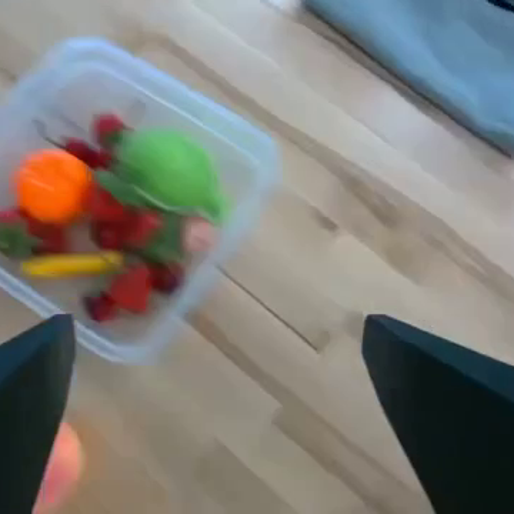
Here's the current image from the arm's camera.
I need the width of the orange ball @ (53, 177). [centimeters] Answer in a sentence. From the image, the width of the orange ball @ (53, 177) is estimated at 4.9 cm.
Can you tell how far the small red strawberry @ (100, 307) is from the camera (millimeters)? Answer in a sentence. In camera coordinates, the small red strawberry @ (100, 307) has a depth of 303 mm.
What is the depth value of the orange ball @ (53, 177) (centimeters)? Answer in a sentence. In this image, the depth of the orange ball @ (53, 177) is roughly 30.9 cm.
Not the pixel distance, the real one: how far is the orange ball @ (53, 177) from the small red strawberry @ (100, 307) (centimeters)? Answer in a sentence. The estimated distance from the small red strawberry @ (100, 307) to the orange ball @ (53, 177) is 9.2 cm.
